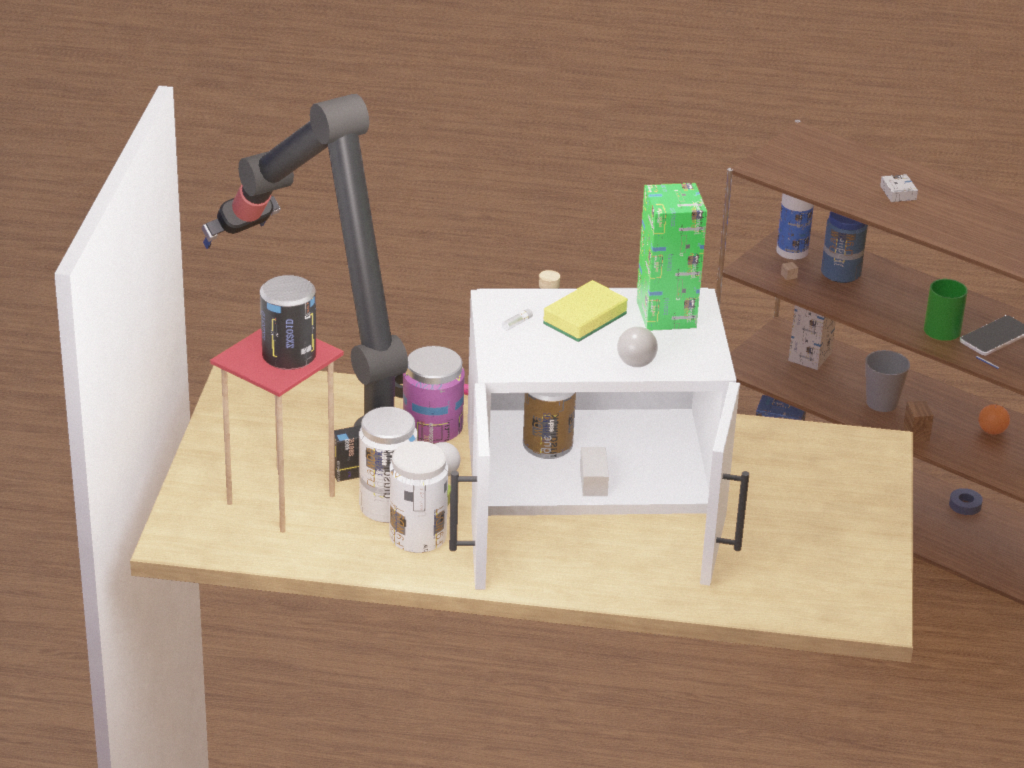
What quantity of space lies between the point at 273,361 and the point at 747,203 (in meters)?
2.950

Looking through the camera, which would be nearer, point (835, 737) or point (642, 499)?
point (642, 499)

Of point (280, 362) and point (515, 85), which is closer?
point (280, 362)

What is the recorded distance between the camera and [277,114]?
20.887 feet

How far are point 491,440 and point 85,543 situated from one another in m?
0.620

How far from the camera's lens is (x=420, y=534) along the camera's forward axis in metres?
3.345

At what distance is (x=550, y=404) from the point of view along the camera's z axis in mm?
3473

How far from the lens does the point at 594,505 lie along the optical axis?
11.306 ft

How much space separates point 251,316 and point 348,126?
2.243 metres

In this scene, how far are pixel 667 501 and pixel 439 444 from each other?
0.338 m

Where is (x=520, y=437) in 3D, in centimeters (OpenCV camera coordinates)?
(1.3, 7.9, 357.5)

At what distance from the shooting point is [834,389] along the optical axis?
4.960m

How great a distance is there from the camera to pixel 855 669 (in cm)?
461.6

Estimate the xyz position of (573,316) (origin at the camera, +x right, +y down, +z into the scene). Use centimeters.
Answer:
(8.6, -9.5, 340.7)

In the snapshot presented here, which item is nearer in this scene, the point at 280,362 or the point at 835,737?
the point at 280,362

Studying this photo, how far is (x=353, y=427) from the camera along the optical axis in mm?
3488

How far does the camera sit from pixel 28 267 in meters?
5.706
